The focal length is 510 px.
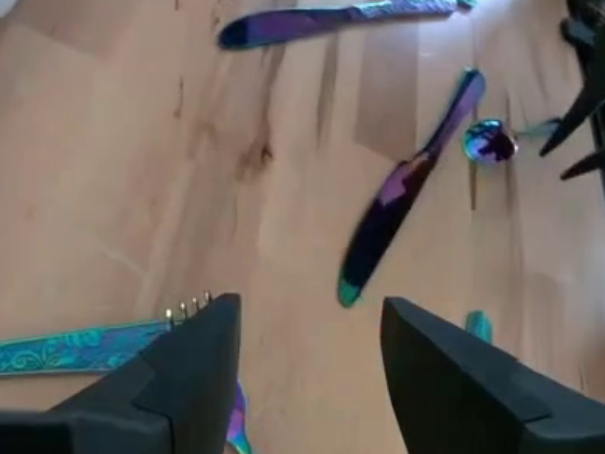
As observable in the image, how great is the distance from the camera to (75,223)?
192 mm

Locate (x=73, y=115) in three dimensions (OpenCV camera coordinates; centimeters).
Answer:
(-9.8, -4.8, 21.0)

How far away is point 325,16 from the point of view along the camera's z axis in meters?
0.32

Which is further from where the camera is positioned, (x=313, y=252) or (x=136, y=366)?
(x=313, y=252)

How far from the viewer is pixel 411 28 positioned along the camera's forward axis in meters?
0.37

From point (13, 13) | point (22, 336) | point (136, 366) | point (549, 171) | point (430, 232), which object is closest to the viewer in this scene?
point (136, 366)

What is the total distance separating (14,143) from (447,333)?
18.2 centimetres

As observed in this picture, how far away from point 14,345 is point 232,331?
0.12m

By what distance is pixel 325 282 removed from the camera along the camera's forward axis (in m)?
0.24

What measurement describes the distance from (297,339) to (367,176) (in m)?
0.11

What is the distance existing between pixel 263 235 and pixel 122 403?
17.6cm

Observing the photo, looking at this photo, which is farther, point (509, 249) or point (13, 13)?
point (509, 249)

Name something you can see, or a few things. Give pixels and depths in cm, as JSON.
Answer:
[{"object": "knife", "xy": [405, 196], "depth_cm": 29.3}]

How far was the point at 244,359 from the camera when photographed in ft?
0.67

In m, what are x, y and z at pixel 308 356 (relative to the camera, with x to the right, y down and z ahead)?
(0.002, 0.057, 0.221)

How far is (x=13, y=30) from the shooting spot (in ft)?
0.69

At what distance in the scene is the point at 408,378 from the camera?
9.0cm

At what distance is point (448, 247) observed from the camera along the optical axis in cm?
29.5
